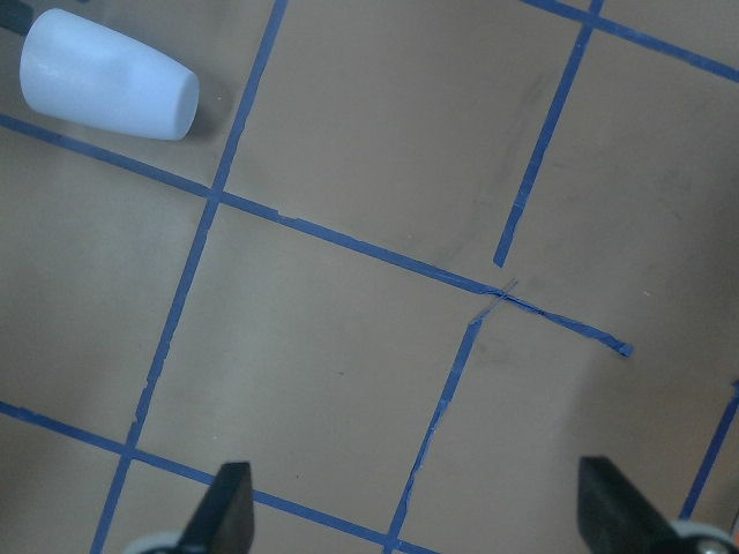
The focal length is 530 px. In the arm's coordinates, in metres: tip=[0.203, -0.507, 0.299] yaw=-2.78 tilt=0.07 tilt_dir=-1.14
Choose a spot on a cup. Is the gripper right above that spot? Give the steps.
Cup: pixel (90, 75)
Going straight down, the gripper lands at: (389, 335)
Offset right in the image ~ -0.213 m
Offset up in the image ~ 0.200 m
Image right, in the arm's axes = (cos(yaw), sin(yaw)) = (cos(-2.78), sin(-2.78)) = (-0.935, -0.354)
Image up, in the arm's axes = (-sin(yaw), cos(yaw)) = (0.354, -0.935)
Move = offset right * image right + offset up * image up = -0.213 * (-0.935, -0.354) + 0.200 * (0.354, -0.935) = (0.270, -0.112) m
Target = tip + move = (0.203, -0.507) + (0.270, -0.112) = (0.473, -0.619) m
Length of the move = sqrt(0.270**2 + (-0.112)**2) = 0.292 m
Lined up (within 0.02 m)? 0.292 >= 0.02, so no
